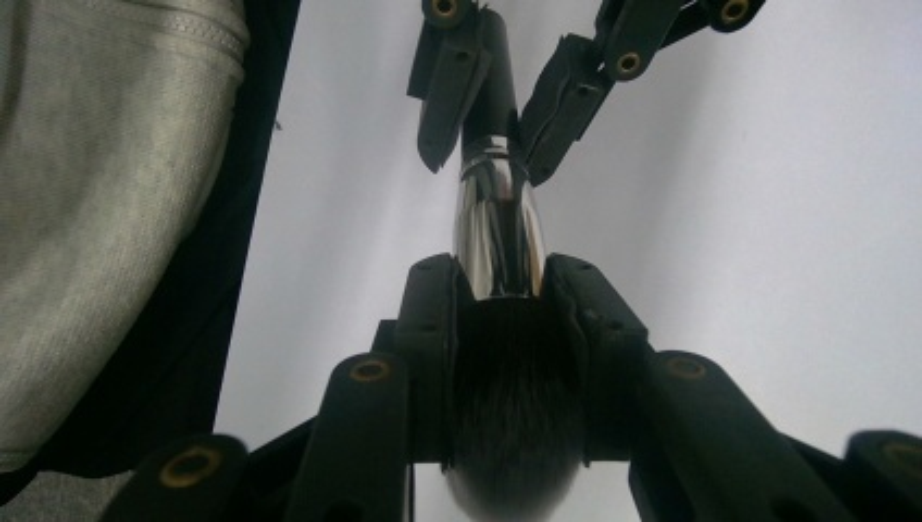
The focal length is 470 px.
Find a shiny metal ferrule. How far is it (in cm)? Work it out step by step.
Pixel: (496, 225)
Edge pixels: (458, 219), (536, 216)
Apparent size = sqrt((536 - 458)^2 + (219 - 216)^2) = 78 px
Actual size ≈ 1.5 cm
Distance from the camera = focal length * actual size / apparent size = 470 * 1.5 / 78 = 9.0 cm
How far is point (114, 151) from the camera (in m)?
0.207
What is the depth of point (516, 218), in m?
0.087
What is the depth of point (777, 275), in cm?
21.8
